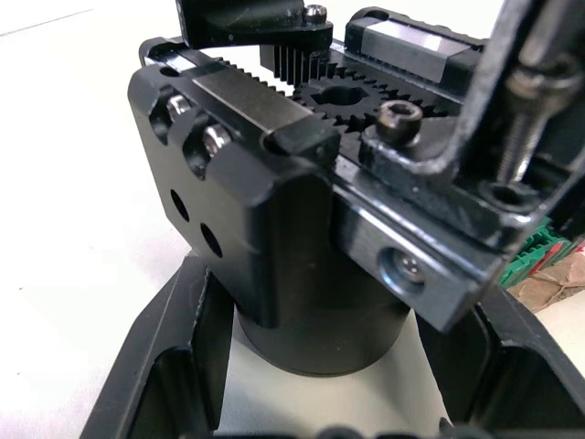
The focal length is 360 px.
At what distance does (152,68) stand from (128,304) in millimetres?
66

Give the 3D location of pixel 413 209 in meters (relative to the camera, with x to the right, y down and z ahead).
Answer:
(0.017, -0.002, 0.052)

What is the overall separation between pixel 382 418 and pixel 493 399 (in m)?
0.031

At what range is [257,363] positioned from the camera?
9.3 centimetres

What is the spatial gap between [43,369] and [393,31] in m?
0.113

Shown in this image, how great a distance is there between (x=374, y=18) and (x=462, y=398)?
0.261 feet

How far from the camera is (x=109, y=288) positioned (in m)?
0.104

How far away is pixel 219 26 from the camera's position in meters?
0.068

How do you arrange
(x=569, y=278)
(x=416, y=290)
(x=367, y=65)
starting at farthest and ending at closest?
(x=569, y=278), (x=367, y=65), (x=416, y=290)

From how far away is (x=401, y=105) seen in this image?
0.055 meters

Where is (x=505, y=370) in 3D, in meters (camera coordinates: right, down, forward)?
(0.036, 0.026, 0.061)

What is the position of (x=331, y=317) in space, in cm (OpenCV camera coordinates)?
(0.7, 1.9, 7.1)

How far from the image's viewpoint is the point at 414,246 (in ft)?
0.163

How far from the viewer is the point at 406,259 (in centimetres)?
5.2

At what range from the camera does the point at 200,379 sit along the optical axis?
0.207 feet

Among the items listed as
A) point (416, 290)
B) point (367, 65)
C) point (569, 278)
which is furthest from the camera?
point (569, 278)

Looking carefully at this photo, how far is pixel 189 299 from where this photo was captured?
0.216 ft

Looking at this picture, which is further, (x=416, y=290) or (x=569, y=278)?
(x=569, y=278)

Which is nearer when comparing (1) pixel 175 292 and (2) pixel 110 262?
(1) pixel 175 292

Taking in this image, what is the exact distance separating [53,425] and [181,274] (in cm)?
4.9

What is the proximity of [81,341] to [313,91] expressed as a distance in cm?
8.6

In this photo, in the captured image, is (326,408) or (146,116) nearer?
(146,116)

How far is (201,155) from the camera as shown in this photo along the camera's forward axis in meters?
0.059
